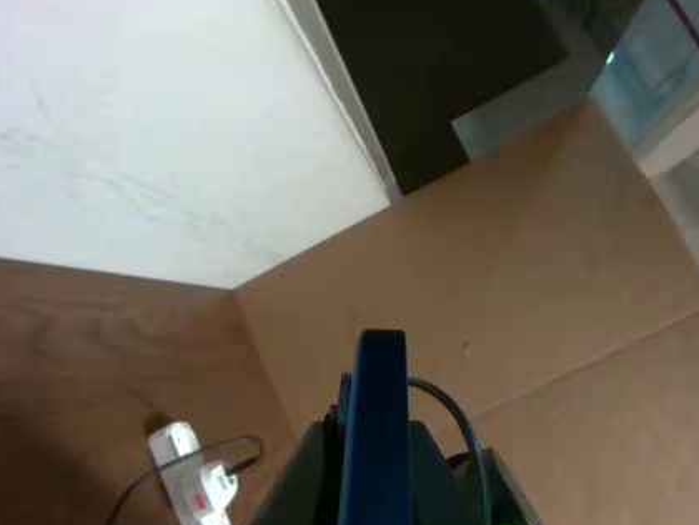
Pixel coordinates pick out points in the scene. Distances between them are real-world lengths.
need distance the spot at pixel x=302, y=337 to the spot at pixel x=368, y=415
Spell it out.
ninety-six centimetres
Which is at a greater distance from the camera, the spot at pixel x=368, y=415 or the spot at pixel x=608, y=274?
the spot at pixel x=608, y=274
Estimate the distance that separates the spot at pixel x=586, y=285 and the spot at pixel x=105, y=210. Spell it out.
seventy-four centimetres
How far into the scene is the spot at pixel x=586, y=285, counting from the camera? Spell it out.
ninety centimetres
how far away is the spot at pixel x=538, y=339 from the camera in this shot
Spell it out.
ninety-two centimetres
